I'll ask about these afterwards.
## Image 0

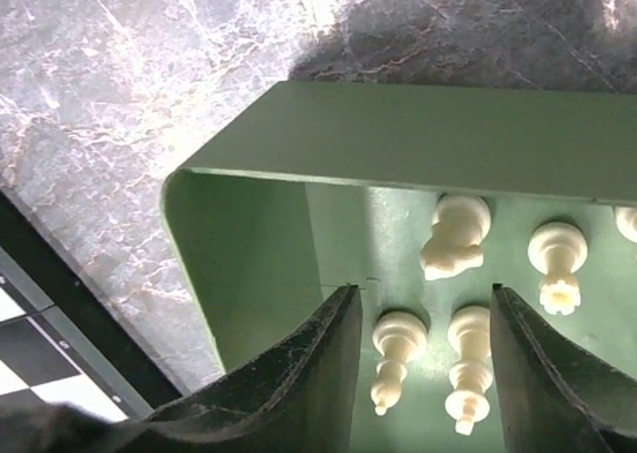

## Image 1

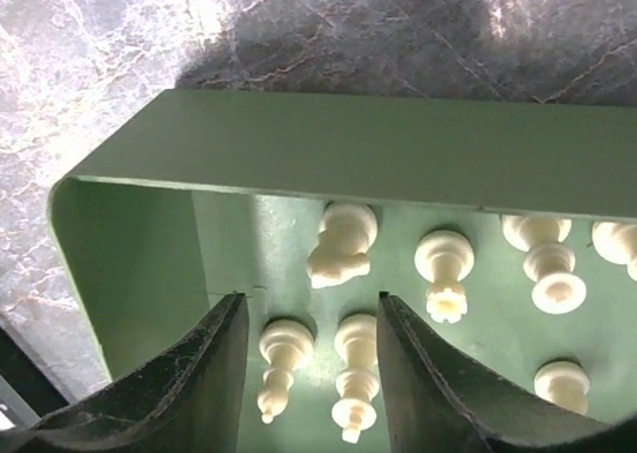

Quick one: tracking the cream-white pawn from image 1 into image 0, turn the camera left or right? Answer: right
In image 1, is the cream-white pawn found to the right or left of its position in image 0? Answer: left
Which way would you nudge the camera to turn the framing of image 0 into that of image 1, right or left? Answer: right
